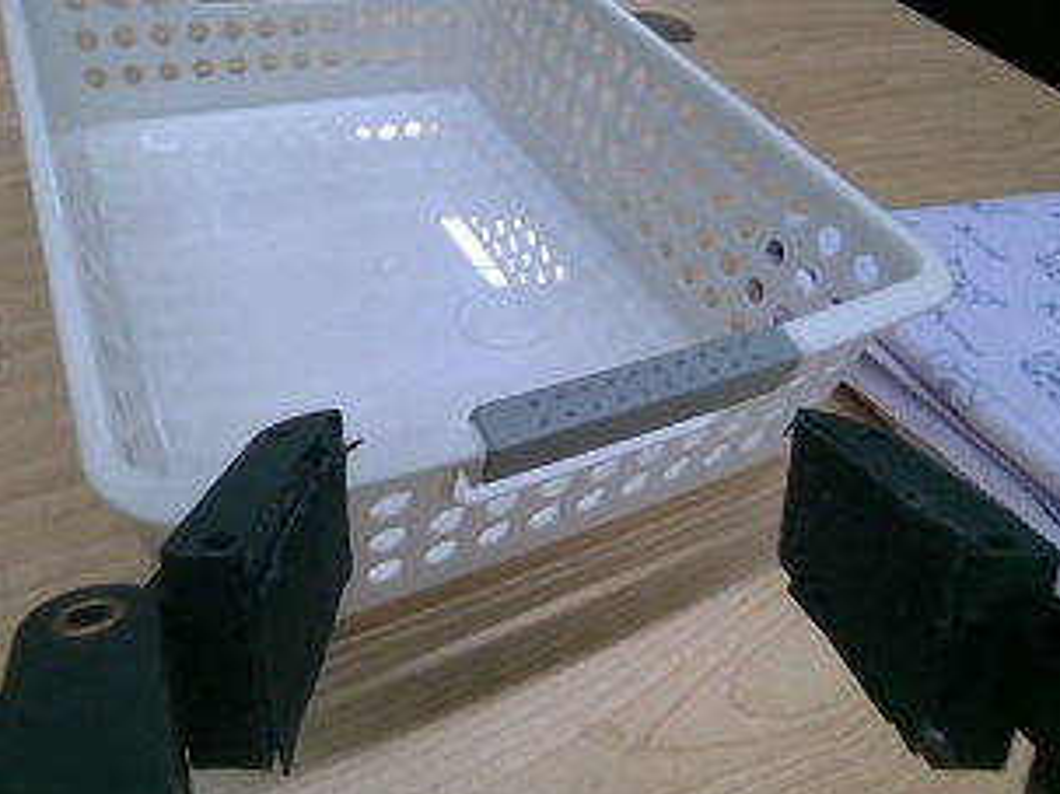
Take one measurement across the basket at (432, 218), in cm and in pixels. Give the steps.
True size ≈ 19.8 cm
Edges: (54, 306), (928, 306)
Size in the image = 928 - 54 = 874 px
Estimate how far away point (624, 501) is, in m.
0.22
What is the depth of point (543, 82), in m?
0.34
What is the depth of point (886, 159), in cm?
41.7
